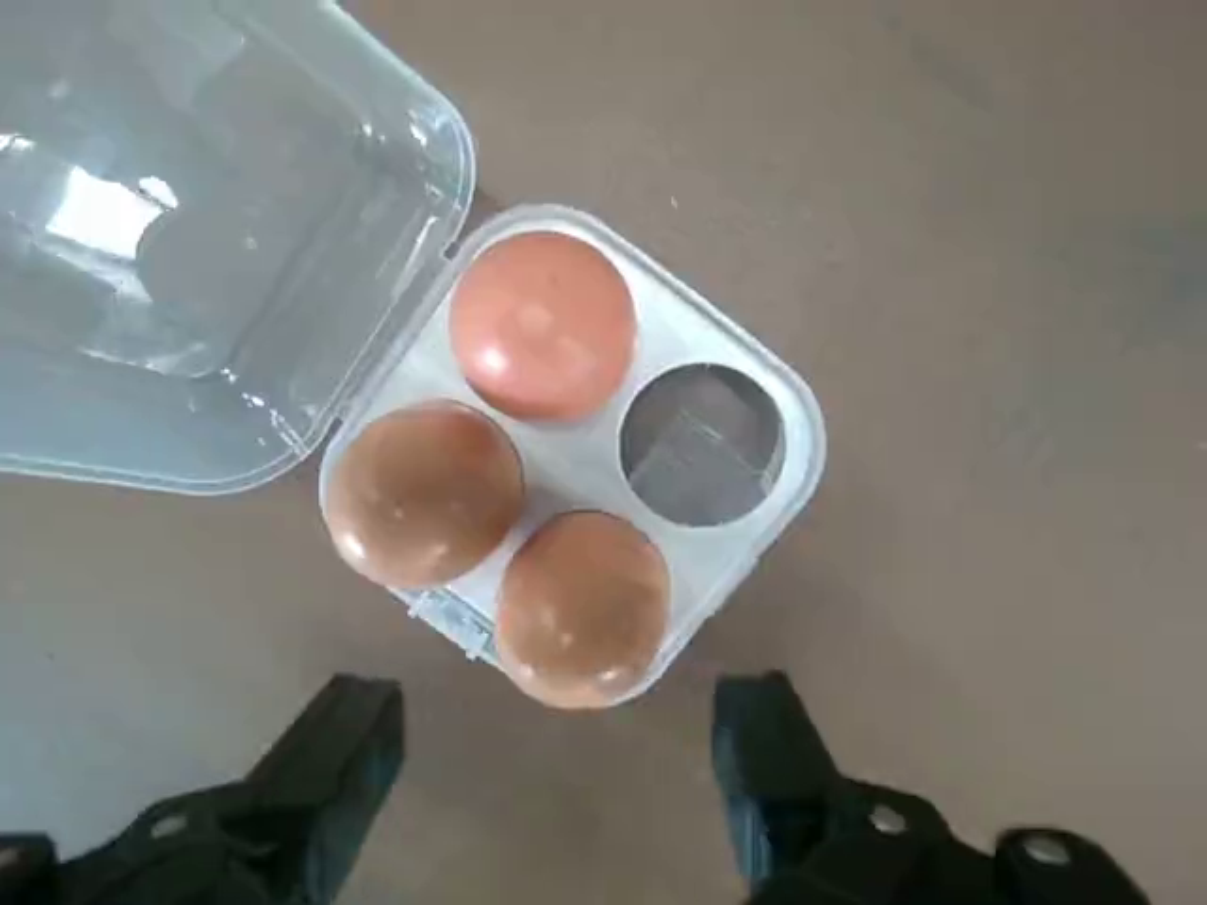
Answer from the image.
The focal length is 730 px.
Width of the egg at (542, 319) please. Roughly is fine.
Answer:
I'd put it at 4 cm.
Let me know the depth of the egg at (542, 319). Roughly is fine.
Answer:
Roughly 15 cm.
